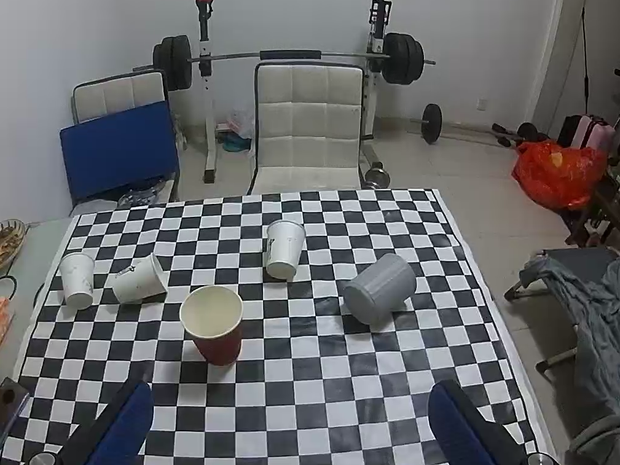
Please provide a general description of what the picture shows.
The picture shows several cups, some upright and some lying on their sides, on a black-and-white checkered surface, with chairs and weightlifting equipment in the room behind it.
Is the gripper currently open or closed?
The gripper is open.
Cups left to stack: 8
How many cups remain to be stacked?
There are 8 cups left to stack.
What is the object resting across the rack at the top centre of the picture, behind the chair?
A barbell with weight plates
width of the grey ribbed cup at x=378, y=288?
0.130 m.
